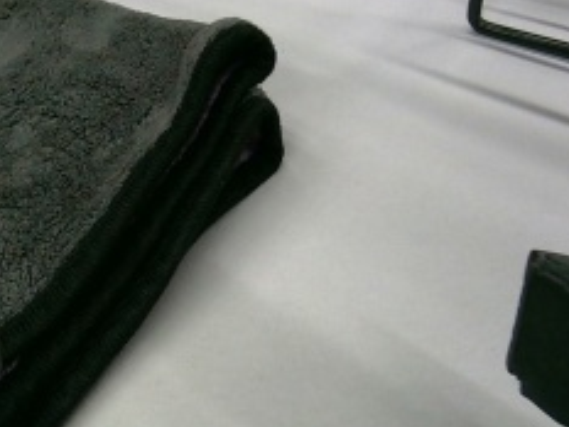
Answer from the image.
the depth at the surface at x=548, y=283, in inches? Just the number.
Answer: 3.3
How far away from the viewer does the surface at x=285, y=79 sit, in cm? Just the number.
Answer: 19.6
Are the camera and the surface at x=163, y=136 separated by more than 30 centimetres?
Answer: No.
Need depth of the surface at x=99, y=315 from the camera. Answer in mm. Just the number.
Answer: 135
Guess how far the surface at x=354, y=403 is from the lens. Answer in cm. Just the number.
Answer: 12.7
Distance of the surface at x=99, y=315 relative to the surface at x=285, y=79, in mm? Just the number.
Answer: 108
